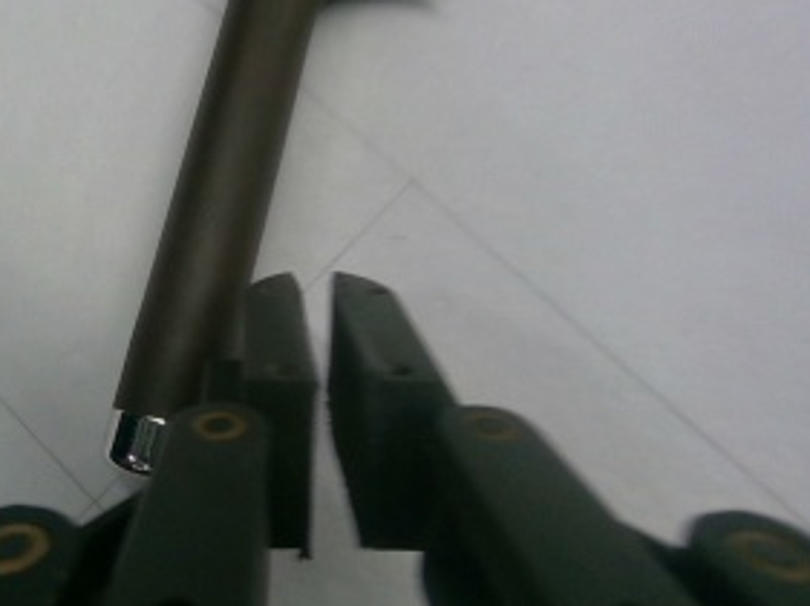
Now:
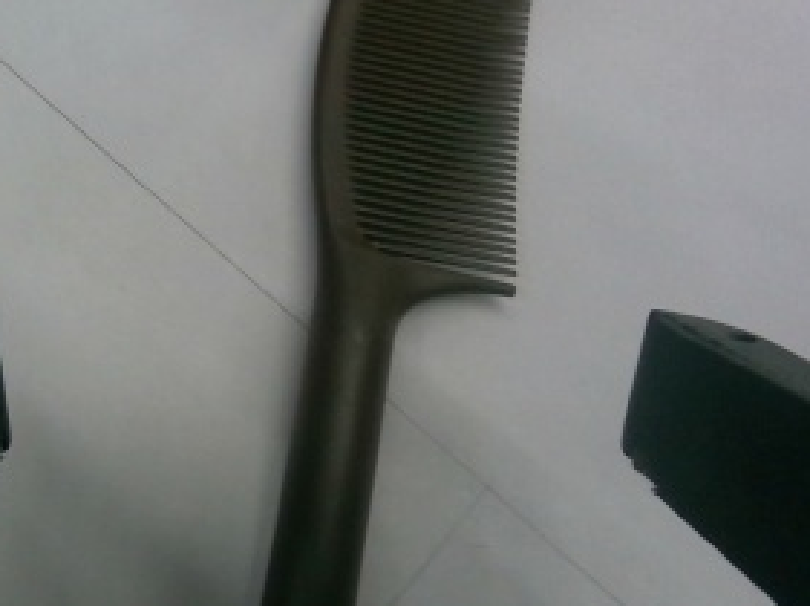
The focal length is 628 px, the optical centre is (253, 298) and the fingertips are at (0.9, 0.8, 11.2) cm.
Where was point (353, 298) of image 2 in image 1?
out of view
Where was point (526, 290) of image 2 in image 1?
out of view
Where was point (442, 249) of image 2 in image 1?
out of view
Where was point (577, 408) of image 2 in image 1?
[513, 107]
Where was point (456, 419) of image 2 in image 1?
[381, 114]
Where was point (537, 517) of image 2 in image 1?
[464, 212]
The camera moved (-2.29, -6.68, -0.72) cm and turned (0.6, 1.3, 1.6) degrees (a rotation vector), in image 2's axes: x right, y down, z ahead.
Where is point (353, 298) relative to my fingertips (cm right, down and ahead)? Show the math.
Same point in image 1: out of view, so can't triangulate
Depth by eye ≈ 13.9 cm
Right of the camera = (x - centre x) * depth / focal length = (353 - 253) * 13.9 / 628 = 2.2 cm
Down from the camera = (y - centre y) * depth / focal length = (298 - 298) * 13.9 / 628 = 0.0 cm
From the fingertips = (right, down, depth) - fingertips = (2.2, 0.0, 13.9) - (0.9, 0.8, 11.2) = (1.3, -0.8, 2.7) cm
If I closed now, would that point be between the fingertips? no
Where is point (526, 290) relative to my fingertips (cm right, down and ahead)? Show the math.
Same point in image 1: out of view, so can't triangulate
Depth by eye ≈ 14.8 cm
Right of the camera = (x - centre x) * depth / focal length = (526 - 253) * 14.8 / 628 = 6.4 cm
Down from the camera = (y - centre y) * depth / focal length = (290 - 298) * 14.8 / 628 = -0.2 cm
From the fingertips = (right, down, depth) - fingertips = (6.4, -0.2, 14.8) - (0.9, 0.8, 11.2) = (5.5, -1.0, 3.6) cm
If I closed now, would that point be between the fingertips? no
